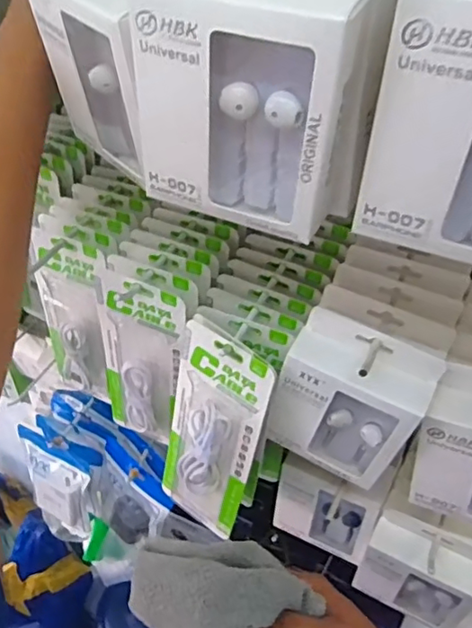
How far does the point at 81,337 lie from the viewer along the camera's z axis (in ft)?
1.748

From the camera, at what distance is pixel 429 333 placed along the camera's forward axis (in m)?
0.409

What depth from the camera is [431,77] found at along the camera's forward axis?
236 millimetres

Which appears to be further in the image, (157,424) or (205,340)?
(157,424)

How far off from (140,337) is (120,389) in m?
0.075

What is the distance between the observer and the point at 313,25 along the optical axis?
9.05 inches

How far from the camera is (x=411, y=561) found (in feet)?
1.574

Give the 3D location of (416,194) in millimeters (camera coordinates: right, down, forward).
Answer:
(74, -48, 268)

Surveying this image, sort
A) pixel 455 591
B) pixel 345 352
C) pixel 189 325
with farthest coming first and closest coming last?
pixel 455 591 → pixel 189 325 → pixel 345 352

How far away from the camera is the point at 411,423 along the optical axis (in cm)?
37.3

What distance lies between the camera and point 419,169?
0.850 ft

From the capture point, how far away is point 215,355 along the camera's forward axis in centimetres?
41.9

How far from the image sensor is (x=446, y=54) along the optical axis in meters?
0.230

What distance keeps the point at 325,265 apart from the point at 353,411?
0.127 m

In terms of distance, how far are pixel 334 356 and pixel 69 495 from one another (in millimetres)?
391

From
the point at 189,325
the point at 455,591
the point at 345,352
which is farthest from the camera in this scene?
the point at 455,591

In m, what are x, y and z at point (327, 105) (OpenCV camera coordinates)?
(0.033, -0.078, 0.245)

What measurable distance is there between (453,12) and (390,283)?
0.764 ft

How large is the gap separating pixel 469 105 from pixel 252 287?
9.31 inches

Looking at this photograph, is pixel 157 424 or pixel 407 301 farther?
pixel 157 424

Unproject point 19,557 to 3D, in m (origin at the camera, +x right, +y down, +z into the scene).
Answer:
(-0.524, 0.592, 1.299)

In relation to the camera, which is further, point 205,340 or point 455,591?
point 455,591

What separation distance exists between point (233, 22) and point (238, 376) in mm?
233
